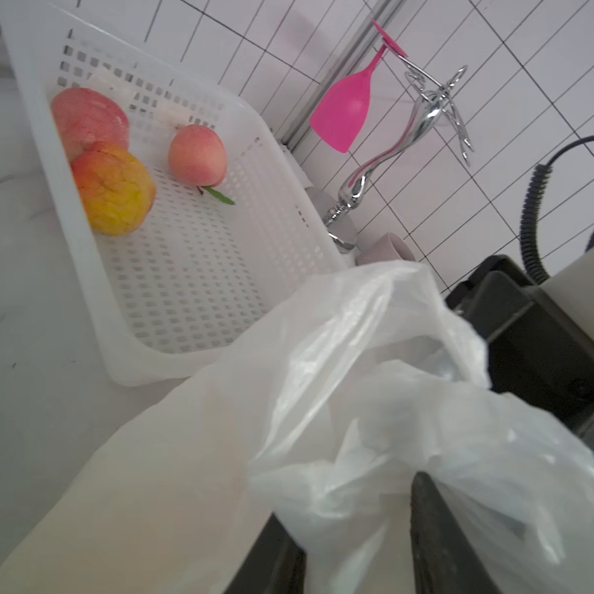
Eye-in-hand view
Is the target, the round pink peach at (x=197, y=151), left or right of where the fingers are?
Left.
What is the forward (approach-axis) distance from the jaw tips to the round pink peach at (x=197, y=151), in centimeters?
37.1 cm.
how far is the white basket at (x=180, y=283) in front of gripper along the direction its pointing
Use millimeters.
250 mm.
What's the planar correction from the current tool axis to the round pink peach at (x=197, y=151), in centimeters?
18.0 cm to the left, 5.5 cm up.
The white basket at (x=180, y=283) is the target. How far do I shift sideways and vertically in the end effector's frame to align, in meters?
0.172 m to the left, 0.054 m down.
